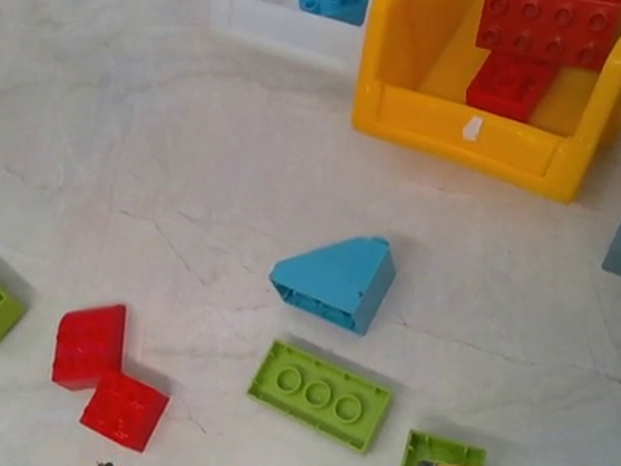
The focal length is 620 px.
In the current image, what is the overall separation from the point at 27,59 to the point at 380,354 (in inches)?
14.62

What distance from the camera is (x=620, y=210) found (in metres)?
0.320

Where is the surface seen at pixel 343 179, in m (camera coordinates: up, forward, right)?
(0.031, 0.364, 0.018)

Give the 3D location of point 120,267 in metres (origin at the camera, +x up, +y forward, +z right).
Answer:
(-0.021, 0.366, -0.115)

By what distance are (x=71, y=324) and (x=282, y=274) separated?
126mm

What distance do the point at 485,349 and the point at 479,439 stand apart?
1.67 inches

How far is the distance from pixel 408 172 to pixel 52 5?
0.349 metres

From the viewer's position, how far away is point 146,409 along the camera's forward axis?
0.982 ft

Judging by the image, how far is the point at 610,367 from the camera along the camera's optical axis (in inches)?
11.19

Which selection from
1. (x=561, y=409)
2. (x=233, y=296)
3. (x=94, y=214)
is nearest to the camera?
(x=561, y=409)

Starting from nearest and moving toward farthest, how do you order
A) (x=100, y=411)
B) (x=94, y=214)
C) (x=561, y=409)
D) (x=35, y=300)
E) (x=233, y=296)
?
(x=561, y=409) → (x=100, y=411) → (x=233, y=296) → (x=35, y=300) → (x=94, y=214)

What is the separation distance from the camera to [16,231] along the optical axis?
397 mm

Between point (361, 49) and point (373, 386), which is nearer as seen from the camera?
point (373, 386)

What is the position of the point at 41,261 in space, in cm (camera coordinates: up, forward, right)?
(-1.8, 38.1, -17.1)

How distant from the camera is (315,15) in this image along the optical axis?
367mm

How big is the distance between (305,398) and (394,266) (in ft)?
0.280

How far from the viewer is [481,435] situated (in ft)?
0.921

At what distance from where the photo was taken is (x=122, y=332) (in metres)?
0.341

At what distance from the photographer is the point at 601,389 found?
0.280 meters

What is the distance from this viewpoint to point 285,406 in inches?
11.68

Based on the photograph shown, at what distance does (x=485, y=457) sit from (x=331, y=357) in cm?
8.4

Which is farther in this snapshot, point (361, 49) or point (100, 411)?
point (361, 49)

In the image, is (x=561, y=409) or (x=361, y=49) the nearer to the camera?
(x=561, y=409)
